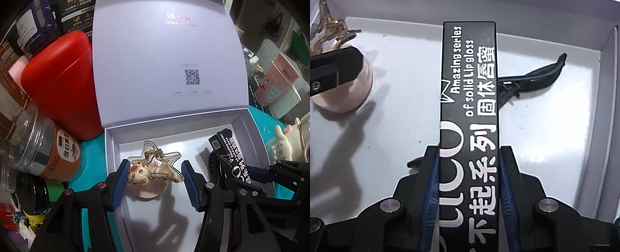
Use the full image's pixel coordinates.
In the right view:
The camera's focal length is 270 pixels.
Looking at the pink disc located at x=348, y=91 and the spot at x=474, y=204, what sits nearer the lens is the spot at x=474, y=204.
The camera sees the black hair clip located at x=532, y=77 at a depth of 150 millimeters.
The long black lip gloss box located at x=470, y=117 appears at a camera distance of 114 millimeters.
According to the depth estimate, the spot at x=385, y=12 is 186 millimeters from the camera.
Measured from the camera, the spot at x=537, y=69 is 151 millimeters away.
